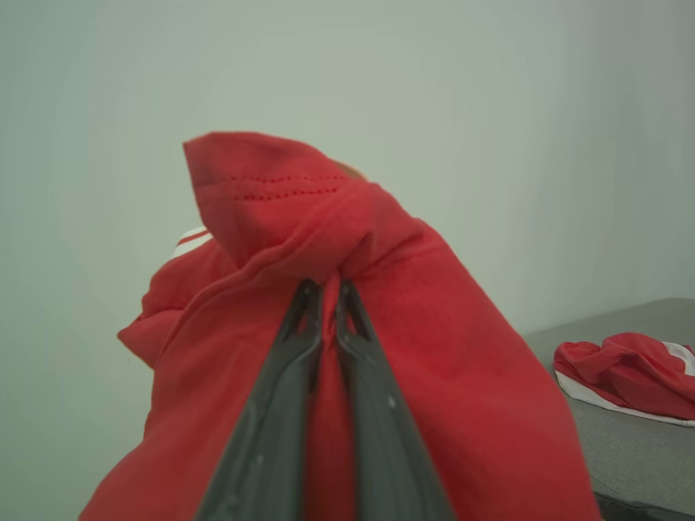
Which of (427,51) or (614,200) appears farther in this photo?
(614,200)

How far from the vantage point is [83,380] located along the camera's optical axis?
0.470 meters

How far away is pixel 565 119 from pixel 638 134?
11.16 inches

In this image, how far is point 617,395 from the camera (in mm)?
511

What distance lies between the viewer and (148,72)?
43.0 centimetres

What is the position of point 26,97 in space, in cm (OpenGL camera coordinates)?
(-37.2, 19.2, -37.6)

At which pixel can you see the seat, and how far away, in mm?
(655, 449), 449 mm

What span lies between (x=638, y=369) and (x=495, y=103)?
0.504 m

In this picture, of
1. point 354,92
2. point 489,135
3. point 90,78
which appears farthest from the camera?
point 489,135

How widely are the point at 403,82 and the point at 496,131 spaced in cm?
23.3

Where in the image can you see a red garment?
[452, 377]

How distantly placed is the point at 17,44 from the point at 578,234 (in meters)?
1.079

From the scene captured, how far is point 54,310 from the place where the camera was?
441 millimetres

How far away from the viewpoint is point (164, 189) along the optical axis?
0.472m

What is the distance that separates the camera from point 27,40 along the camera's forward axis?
0.365 metres

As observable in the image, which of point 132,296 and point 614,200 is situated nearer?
point 132,296

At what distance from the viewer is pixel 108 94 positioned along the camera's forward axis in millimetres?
415

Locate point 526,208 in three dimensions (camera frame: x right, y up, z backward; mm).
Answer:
(389, 112, -789)

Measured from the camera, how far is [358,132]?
58.3 cm
